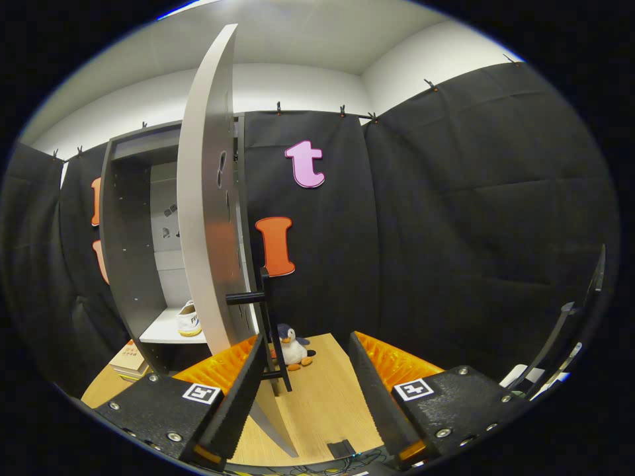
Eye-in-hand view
<question>Is the wooden floor at (321, 402) less than 30cm out from the lens? Return a boolean.</question>
<answer>False</answer>
<question>The open shoe cabinet at (132, 244) is how far from the camera?</question>
<answer>About 46.2cm</answer>
<question>Find the depth of the point at (341, 162).</question>
<answer>About 113.2cm</answer>
<question>What is the depth value of the point at (193, 348)?</question>
<answer>About 60.0cm</answer>
